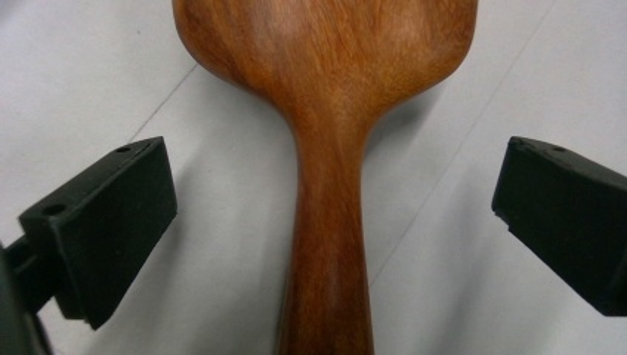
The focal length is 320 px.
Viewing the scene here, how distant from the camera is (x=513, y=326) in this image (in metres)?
0.116

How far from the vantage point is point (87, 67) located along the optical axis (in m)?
0.103

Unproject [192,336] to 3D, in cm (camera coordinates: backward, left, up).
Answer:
(-9.9, 3.8, -4.9)

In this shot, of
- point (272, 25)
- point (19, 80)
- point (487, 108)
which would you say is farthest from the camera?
point (487, 108)

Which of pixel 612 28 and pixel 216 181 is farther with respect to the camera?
pixel 612 28

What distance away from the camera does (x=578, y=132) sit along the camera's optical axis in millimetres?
127

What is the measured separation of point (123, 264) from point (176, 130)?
54 mm

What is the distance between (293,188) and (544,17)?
0.125 meters

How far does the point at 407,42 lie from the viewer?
0.231 feet

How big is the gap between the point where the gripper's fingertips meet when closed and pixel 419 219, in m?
0.039

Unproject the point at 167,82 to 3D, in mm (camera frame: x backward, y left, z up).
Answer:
(-106, 48, 32)

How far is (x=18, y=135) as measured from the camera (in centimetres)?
9.8

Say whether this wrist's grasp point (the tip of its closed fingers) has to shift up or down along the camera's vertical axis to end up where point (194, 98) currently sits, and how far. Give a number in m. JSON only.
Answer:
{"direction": "up", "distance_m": 0.022}

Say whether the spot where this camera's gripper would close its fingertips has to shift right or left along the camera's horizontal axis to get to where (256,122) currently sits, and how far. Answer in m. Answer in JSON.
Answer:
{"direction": "left", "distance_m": 0.024}

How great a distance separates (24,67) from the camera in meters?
0.100

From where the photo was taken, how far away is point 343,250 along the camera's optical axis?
7.0 cm

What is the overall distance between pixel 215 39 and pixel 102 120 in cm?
5.9

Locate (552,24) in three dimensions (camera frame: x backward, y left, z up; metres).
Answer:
(-0.130, -0.098, 0.063)

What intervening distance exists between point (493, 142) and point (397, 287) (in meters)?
0.065

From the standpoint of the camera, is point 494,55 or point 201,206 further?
point 494,55

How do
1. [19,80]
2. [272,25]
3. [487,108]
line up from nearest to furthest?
[272,25], [19,80], [487,108]

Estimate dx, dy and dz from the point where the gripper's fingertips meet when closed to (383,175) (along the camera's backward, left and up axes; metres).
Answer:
(-0.006, -0.020, -0.004)

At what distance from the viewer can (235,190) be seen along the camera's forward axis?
0.347ft

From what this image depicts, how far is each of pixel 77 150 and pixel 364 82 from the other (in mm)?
91

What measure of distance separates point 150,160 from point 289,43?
0.039 metres

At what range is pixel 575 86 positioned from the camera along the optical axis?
0.129 m

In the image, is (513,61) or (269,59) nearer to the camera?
(269,59)
